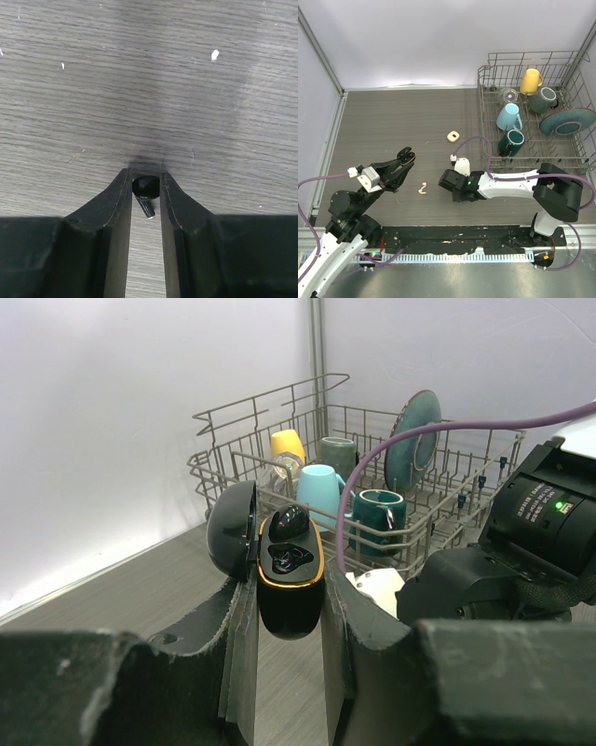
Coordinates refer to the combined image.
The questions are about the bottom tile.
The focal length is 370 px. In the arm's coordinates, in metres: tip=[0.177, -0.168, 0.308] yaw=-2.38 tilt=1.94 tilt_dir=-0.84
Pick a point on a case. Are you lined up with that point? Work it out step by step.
Case: pixel (291, 597)
Where the gripper would land if it went straight down: (290, 568)
Error right in the picture: about 0.002 m
Error up in the picture: about -0.032 m
Picture right, in the arm's axes = (cos(yaw), sin(yaw)) = (cos(-2.38), sin(-2.38)) = (-0.724, -0.690)
Picture up, in the arm's axes = (-sin(yaw), cos(yaw)) = (0.690, -0.724)
Move = error right * picture right + error up * picture up = 0.002 * (-0.724, -0.690) + (-0.032) * (0.690, -0.724) = (-0.024, 0.022) m
Goal = tip + move = (0.177, -0.168) + (-0.024, 0.022) = (0.153, -0.146) m
Distance to move = sqrt((-0.024)^2 + 0.022^2) = 0.033 m
Lined up (within 0.02 m)? 0.033 >= 0.02, so no
